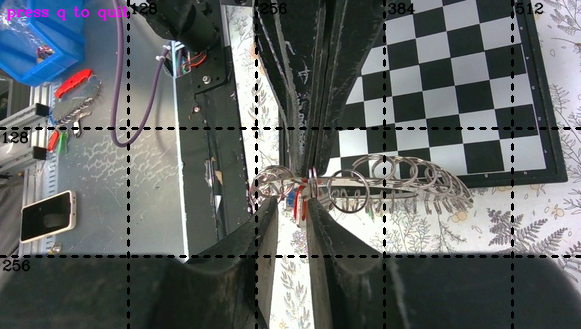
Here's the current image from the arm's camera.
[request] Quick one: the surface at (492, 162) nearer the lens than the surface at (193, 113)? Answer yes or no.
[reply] Yes
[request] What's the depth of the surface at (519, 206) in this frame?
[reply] 32.0 centimeters
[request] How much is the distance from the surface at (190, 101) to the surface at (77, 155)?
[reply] 30.6 centimeters
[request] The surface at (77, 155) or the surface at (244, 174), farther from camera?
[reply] The surface at (77, 155)
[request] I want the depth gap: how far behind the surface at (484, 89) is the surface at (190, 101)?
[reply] 19.1 centimeters
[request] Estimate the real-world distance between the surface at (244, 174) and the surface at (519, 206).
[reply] 35.2 centimeters
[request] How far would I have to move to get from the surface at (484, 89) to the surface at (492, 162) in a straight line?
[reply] 8.5 centimeters
